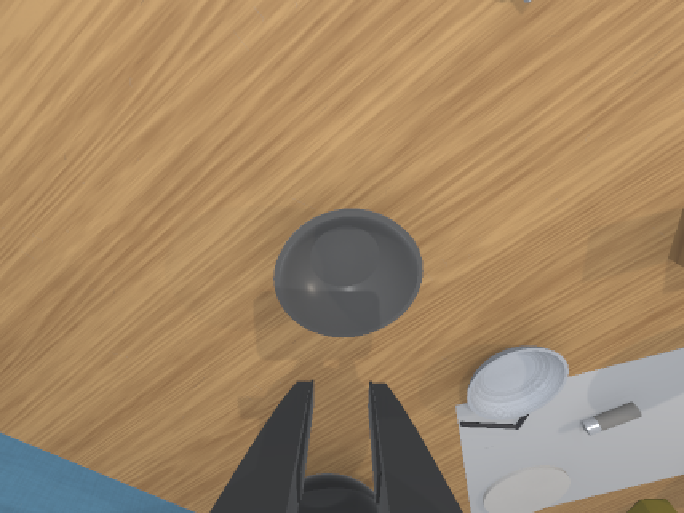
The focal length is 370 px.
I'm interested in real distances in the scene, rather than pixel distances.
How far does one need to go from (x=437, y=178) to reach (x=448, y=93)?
0.045 m

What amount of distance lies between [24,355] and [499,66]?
1.134 feet

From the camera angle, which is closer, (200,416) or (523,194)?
(523,194)

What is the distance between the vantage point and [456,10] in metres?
0.181

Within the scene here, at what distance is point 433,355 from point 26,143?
0.939 feet

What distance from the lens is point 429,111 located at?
20.2 cm

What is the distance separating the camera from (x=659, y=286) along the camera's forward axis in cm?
27.9

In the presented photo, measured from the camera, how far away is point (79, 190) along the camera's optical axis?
8.13 inches

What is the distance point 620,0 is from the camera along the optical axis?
185 millimetres

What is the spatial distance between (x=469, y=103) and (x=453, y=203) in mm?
57

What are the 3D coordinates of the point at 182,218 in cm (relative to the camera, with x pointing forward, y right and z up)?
(21.9, -9.1, 2.2)

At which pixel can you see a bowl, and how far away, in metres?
[347, 274], 0.243 metres

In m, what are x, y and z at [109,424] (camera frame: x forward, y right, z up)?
(0.298, -0.186, -0.135)

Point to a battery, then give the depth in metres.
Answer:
(611, 417), 0.342 metres

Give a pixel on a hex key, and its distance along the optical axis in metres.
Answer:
(496, 425), 0.342 metres

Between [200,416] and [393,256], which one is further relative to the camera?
[200,416]

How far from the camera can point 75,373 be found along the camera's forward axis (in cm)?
26.9

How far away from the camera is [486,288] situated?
26.5 cm

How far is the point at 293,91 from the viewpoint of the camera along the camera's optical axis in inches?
7.56
